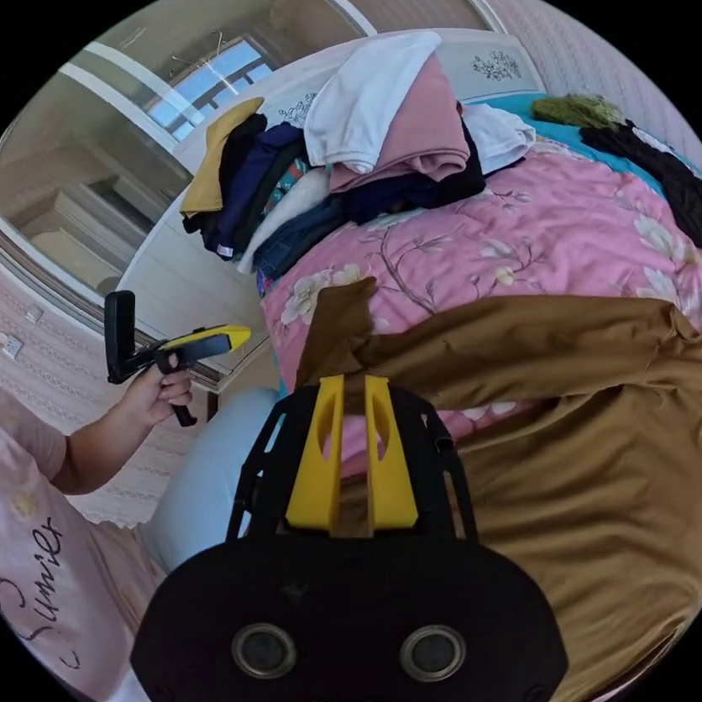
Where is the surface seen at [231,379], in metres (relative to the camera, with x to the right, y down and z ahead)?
(-0.892, 0.199, 1.610)

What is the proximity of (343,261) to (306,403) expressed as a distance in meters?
0.363

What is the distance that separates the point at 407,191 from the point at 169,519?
2.218 feet

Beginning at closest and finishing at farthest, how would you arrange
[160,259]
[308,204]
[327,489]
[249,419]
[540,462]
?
[327,489] < [540,462] < [249,419] < [308,204] < [160,259]

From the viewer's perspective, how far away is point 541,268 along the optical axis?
224 millimetres

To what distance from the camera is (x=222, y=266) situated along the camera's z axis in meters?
1.177

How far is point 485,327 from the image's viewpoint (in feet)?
0.736

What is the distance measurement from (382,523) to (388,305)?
0.921ft

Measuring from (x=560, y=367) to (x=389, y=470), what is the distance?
0.204 meters

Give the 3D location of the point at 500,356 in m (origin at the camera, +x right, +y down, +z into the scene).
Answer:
(0.147, 0.002, 0.206)

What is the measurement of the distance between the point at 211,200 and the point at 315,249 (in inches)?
10.12

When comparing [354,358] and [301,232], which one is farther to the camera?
[301,232]

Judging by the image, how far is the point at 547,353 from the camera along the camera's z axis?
18.0cm

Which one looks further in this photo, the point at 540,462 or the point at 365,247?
the point at 365,247

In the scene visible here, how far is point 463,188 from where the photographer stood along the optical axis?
328mm

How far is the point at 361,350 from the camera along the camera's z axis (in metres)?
0.289

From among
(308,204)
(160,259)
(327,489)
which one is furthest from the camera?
(160,259)

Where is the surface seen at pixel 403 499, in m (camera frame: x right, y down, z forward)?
(0.016, 0.043, 0.059)

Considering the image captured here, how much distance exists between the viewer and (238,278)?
1.273 meters

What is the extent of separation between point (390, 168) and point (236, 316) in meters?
1.384

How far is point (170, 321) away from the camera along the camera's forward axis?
3.934ft

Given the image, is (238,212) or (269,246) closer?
(238,212)

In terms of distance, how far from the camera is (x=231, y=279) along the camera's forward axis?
1.255 metres
